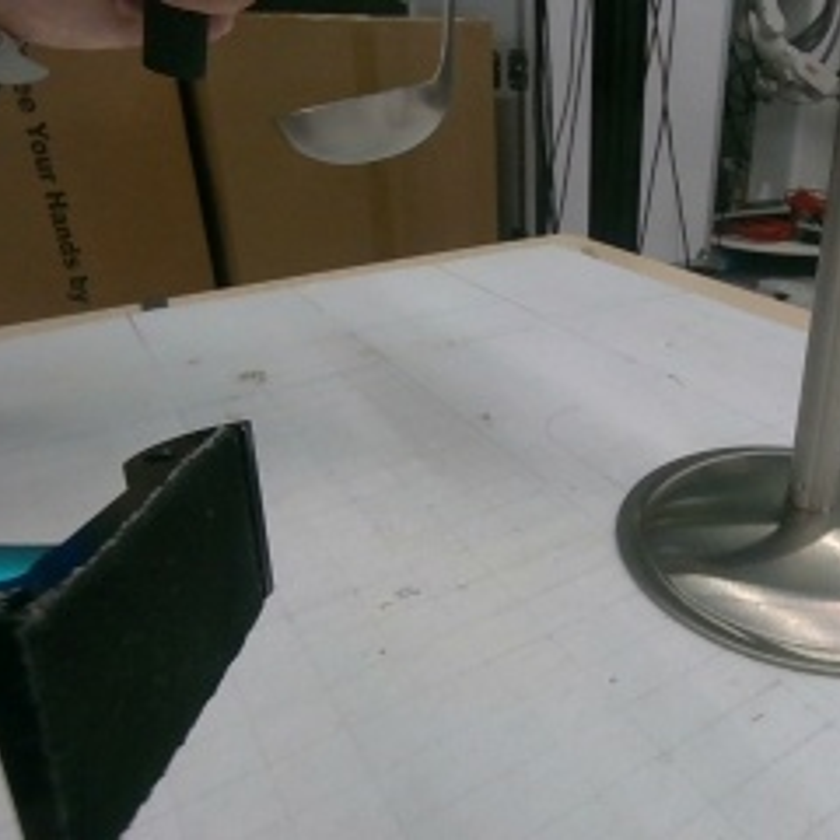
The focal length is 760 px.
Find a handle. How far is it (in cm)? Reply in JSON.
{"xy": [176, 36], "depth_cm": 29.0}
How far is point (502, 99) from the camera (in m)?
1.95
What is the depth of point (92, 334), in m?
0.53
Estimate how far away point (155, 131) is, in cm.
146.7
